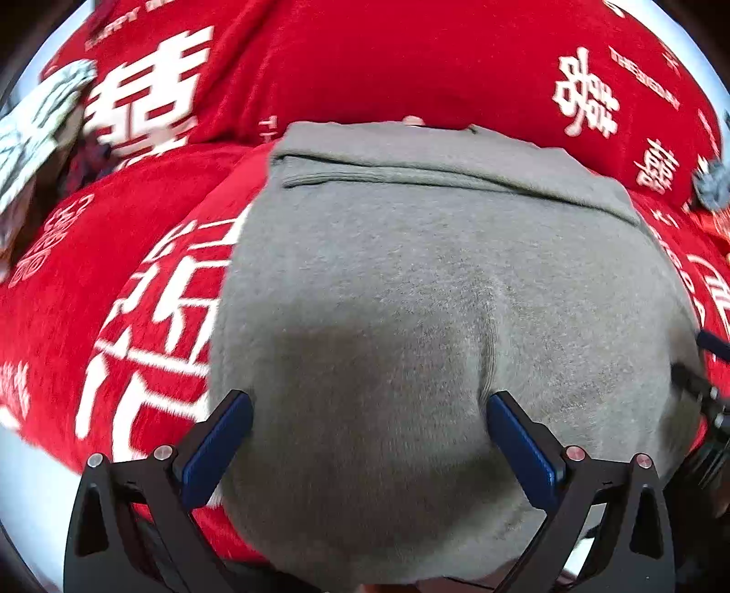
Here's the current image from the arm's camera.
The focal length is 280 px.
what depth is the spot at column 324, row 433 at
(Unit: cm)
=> 10.4
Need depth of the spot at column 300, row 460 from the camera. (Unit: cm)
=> 9.8
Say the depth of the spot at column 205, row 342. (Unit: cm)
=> 13.2
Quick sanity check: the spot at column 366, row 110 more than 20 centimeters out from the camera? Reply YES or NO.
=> YES
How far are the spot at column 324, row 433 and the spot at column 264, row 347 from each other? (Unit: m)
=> 0.047
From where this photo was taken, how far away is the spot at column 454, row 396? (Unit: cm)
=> 11.0
